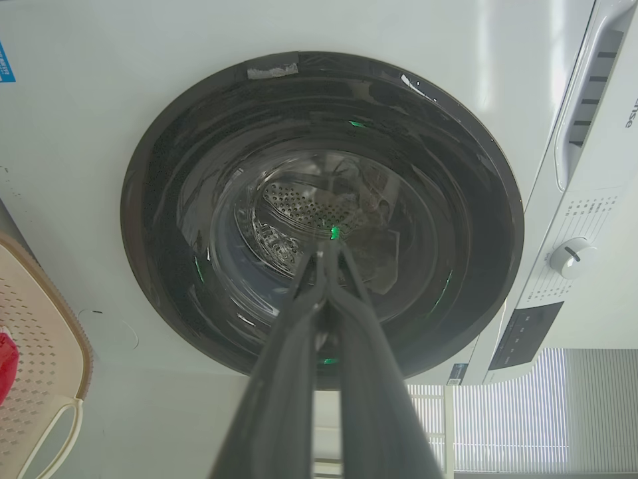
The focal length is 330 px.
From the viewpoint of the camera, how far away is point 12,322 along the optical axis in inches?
18.15

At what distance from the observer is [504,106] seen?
0.324m

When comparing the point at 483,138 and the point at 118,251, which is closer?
the point at 483,138

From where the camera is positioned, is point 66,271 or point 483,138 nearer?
point 483,138

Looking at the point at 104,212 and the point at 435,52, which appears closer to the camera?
the point at 435,52

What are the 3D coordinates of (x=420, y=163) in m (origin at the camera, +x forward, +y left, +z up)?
(0.354, -0.112, 0.085)

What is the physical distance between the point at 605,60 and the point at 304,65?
300 millimetres

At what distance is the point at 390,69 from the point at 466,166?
0.131 metres

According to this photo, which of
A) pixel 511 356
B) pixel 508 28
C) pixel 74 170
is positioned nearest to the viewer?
pixel 508 28

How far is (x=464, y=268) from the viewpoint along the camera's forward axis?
1.382 feet

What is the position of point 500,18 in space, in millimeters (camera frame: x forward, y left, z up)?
(279, -166, 204)

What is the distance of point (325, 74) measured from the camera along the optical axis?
0.298 meters

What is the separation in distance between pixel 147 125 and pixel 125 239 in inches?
6.13

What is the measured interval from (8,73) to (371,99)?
0.417 m

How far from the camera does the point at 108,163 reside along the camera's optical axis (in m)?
0.414

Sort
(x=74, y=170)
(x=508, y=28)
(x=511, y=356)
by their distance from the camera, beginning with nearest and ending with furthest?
(x=508, y=28) < (x=74, y=170) < (x=511, y=356)

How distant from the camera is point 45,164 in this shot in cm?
42.8

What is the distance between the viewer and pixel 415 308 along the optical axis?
479 millimetres

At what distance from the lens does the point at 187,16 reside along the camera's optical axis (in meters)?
0.309

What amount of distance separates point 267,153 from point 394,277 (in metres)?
0.262

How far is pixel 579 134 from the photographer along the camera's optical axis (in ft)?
1.120

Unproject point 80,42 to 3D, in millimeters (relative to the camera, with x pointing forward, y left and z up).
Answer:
(335, 252, 208)

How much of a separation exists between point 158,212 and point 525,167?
451 mm
